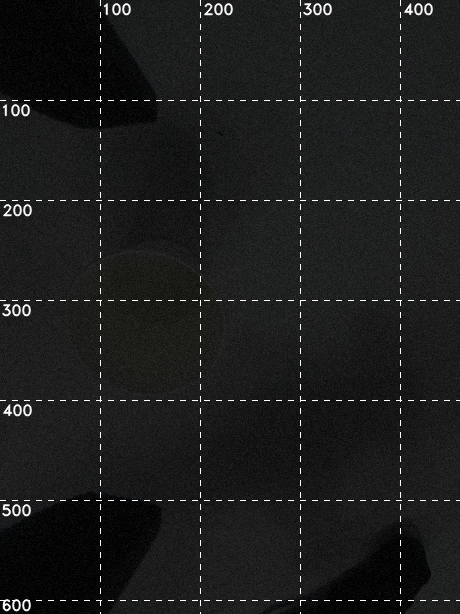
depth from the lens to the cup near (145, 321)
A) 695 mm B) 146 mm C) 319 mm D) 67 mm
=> C
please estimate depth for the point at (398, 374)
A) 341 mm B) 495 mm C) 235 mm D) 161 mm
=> A
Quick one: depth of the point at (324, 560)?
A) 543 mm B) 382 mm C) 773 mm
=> B
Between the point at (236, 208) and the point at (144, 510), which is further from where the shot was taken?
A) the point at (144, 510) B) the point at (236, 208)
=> B
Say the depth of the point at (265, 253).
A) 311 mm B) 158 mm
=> A
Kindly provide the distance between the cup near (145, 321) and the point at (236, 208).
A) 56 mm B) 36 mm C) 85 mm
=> C
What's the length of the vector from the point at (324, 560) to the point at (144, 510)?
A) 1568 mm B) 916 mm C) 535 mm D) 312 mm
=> D
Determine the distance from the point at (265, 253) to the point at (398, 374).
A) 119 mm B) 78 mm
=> A
